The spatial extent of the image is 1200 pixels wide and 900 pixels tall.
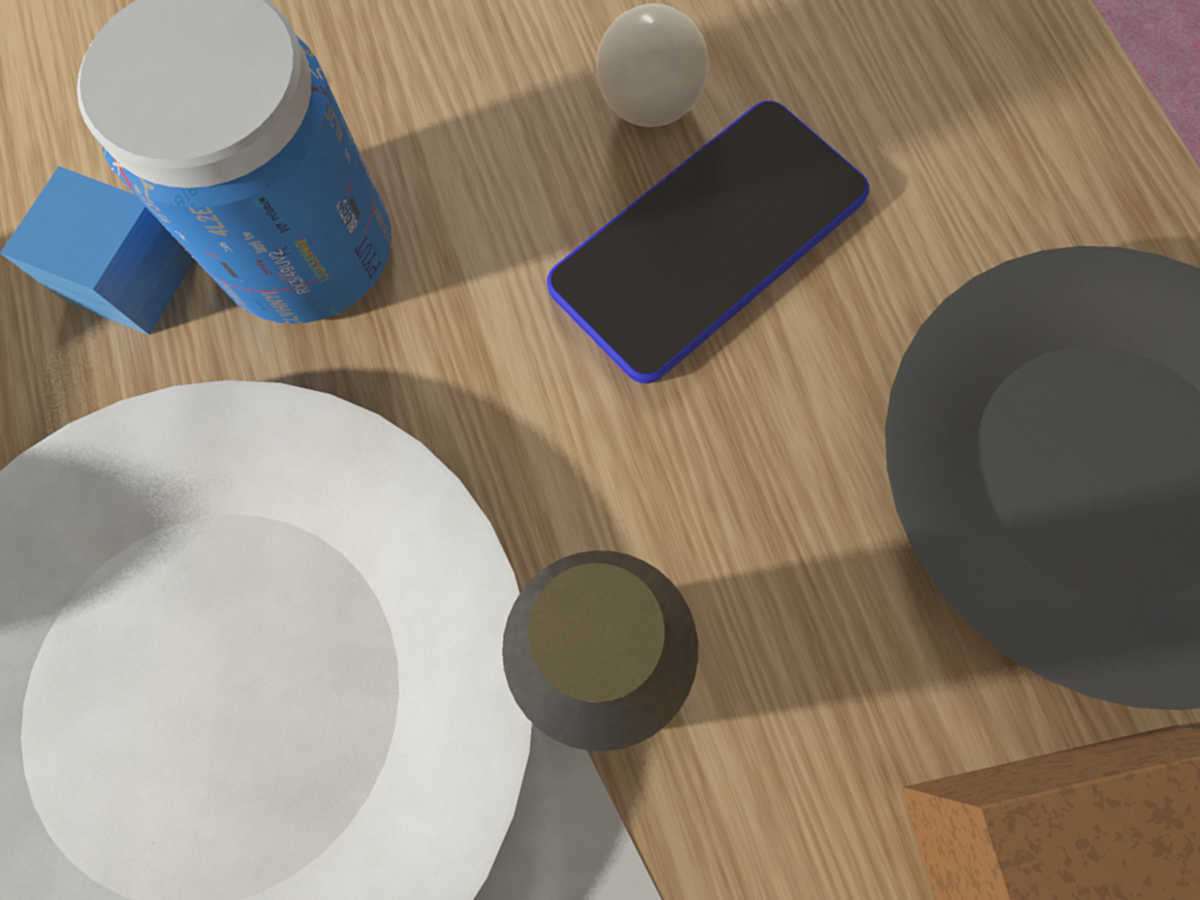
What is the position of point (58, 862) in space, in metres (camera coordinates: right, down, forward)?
(-0.208, 0.159, 0.335)

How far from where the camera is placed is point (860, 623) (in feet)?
1.19

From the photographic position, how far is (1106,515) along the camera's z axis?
36.8 centimetres

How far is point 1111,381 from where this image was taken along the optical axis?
1.265 feet

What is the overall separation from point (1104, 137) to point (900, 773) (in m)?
0.32

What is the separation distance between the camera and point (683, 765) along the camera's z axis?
346mm

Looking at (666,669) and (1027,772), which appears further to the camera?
(1027,772)

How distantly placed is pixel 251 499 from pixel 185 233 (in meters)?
0.11

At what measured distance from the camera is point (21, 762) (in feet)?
1.14

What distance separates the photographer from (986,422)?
0.38 metres

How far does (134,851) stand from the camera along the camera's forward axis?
33.6 cm

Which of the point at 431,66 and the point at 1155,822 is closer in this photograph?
the point at 1155,822

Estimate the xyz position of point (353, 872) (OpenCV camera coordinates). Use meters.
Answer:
(-0.093, 0.160, 0.329)

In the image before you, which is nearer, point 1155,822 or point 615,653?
point 615,653

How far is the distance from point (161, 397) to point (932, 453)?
1.085 feet

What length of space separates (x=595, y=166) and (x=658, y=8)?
0.245 feet

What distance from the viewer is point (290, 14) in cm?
45.6
